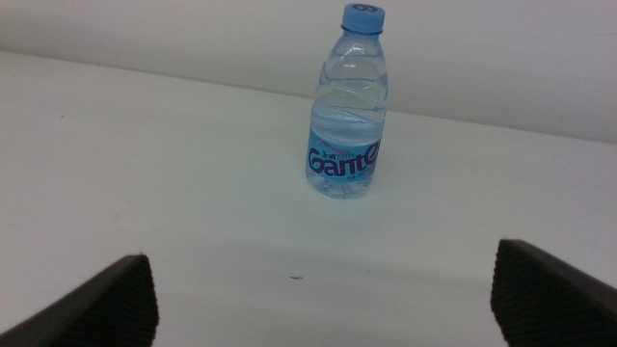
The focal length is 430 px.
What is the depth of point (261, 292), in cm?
30.0
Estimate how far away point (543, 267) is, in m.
0.099
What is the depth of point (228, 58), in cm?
61.1
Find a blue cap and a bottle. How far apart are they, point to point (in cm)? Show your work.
Blue cap: at (362, 15), depth ≈ 30.2 cm
Bottle: at (348, 112), depth ≈ 34.2 cm
Gap in the image plane ≈ 6.1 cm
Depth gap = 34.2 − 30.2 = 4.0 cm
Distance = √(gap in the image plane² + depth gap²) = √(6.1² + 4.0²) = 7.3 cm
